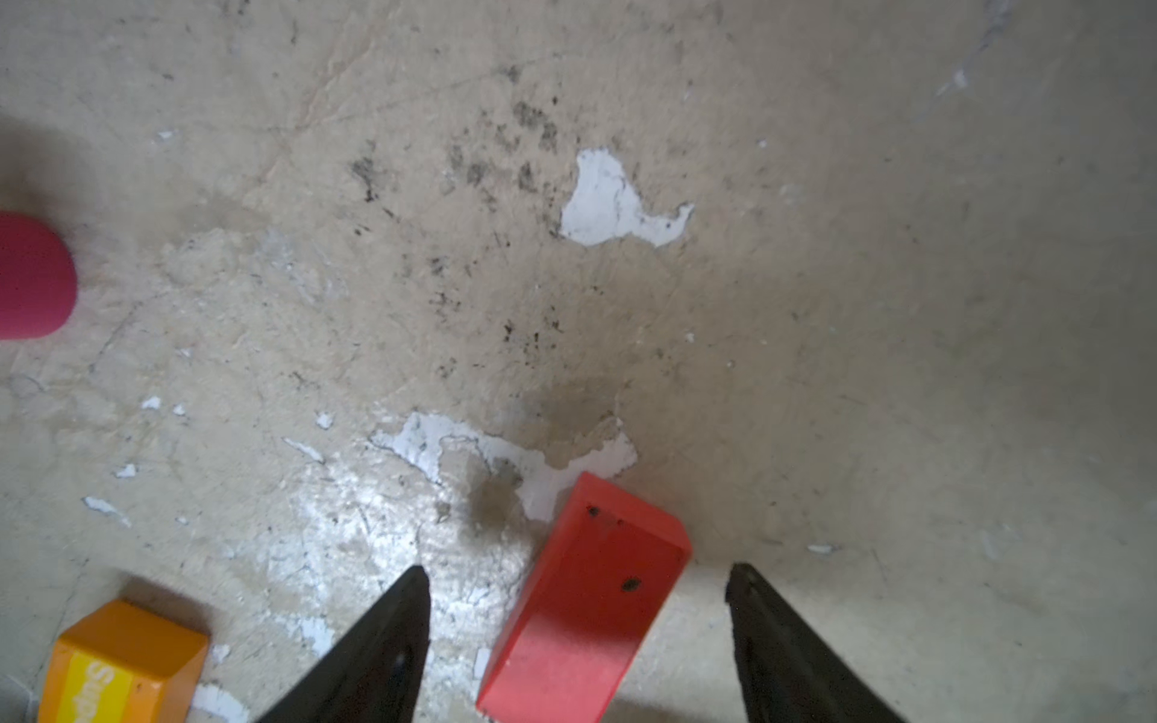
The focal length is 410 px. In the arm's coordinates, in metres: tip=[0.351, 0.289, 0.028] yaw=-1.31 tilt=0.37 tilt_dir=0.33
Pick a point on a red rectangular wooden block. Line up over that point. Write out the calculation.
Red rectangular wooden block: pixel (589, 600)
Going straight down, the gripper lands at: (573, 587)
Offset right in the image ≈ 0.004 m
Offset up in the image ≈ -0.003 m
Image right, in the arm's axes = (cos(yaw), sin(yaw)) = (cos(-1.31), sin(-1.31)) = (0.258, -0.966)
Image up, in the arm's axes = (-sin(yaw), cos(yaw)) = (0.966, 0.258)
Move = offset right × image right + offset up × image up = 0.004 × (0.258, -0.966) + (-0.003) × (0.966, 0.258) = (-0.002, -0.005) m
New position = tip + move = (0.351, 0.289) + (-0.002, -0.005) = (0.349, 0.284) m
Distance to move = √((-0.002)² + (-0.005)²) = 0.005 m
Already lined up (within 0.02 m)? 0.005 < 0.02, so yes
